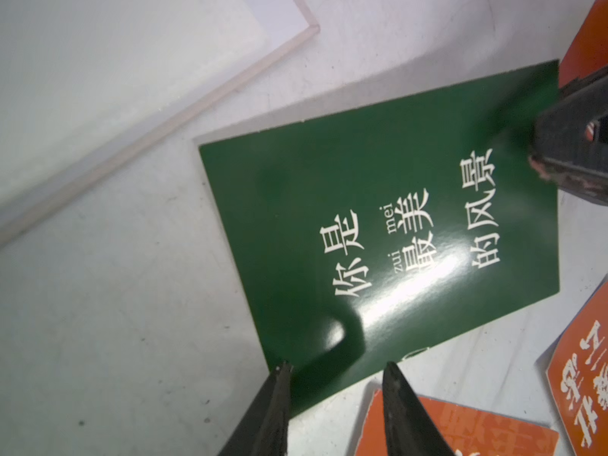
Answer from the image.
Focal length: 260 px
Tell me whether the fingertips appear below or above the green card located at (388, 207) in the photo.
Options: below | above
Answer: below
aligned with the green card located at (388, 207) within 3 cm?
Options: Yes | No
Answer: No
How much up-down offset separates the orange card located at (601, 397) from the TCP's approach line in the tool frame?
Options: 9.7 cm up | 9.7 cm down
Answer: 9.7 cm down
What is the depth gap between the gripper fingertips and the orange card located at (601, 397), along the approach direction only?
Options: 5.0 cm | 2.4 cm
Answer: 5.0 cm
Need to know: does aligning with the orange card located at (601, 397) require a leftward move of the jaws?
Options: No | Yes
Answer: No
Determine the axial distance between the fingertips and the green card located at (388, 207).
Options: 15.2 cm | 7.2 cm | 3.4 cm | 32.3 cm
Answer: 3.4 cm
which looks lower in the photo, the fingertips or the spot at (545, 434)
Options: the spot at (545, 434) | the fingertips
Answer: the spot at (545, 434)
